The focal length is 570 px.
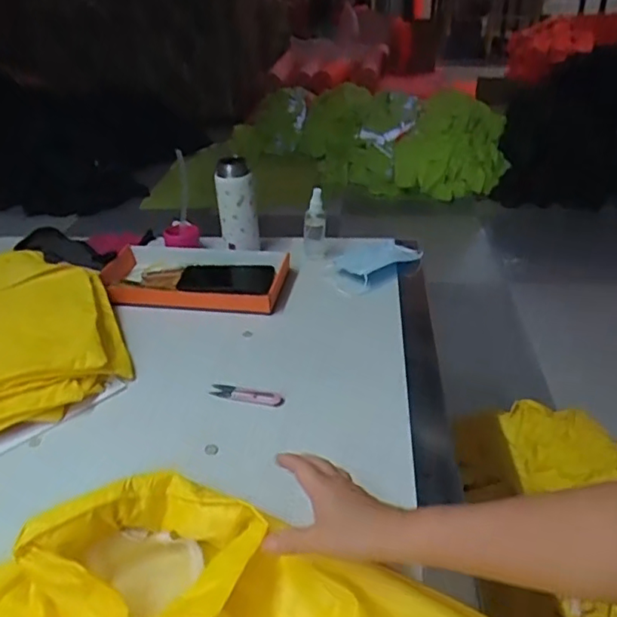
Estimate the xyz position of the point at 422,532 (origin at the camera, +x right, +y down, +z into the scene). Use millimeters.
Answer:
(89, 174, 445)

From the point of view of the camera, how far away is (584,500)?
0.401 meters

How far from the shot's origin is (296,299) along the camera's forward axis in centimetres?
95.3

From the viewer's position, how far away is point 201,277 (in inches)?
41.89

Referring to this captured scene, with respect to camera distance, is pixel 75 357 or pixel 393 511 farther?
pixel 75 357

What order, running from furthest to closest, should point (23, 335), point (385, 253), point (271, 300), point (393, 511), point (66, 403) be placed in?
point (385, 253) → point (271, 300) → point (23, 335) → point (66, 403) → point (393, 511)

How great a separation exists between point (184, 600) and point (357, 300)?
1.864 feet

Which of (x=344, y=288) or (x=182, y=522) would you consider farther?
(x=344, y=288)

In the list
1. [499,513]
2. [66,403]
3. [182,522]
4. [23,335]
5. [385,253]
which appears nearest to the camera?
[499,513]

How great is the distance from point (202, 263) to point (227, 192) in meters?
0.142

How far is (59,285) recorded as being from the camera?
2.973 feet

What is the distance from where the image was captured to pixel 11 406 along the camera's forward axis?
2.327 feet

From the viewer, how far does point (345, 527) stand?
471mm

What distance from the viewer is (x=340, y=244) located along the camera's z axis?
1107 millimetres

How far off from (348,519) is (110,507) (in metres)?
0.228

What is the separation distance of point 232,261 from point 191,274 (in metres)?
0.082

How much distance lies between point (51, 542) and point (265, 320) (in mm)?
480

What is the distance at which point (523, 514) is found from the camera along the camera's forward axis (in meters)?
0.419

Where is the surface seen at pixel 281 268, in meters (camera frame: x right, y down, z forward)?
(-0.047, -0.069, 1.000)

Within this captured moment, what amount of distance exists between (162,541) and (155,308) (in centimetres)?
46.1

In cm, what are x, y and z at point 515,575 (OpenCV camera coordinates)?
(15.0, 19.4, 41.6)

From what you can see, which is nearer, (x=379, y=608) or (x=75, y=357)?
(x=379, y=608)

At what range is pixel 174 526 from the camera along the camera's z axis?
54.5 centimetres
